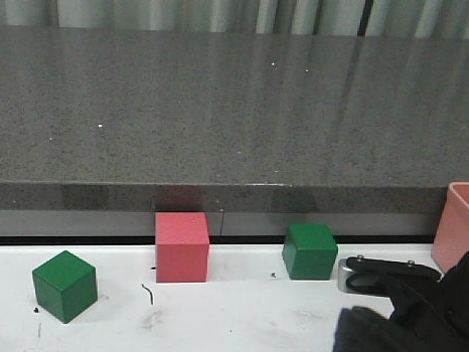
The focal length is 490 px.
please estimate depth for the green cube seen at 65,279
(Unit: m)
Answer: 0.509 m
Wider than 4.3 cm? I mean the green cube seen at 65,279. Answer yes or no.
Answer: yes
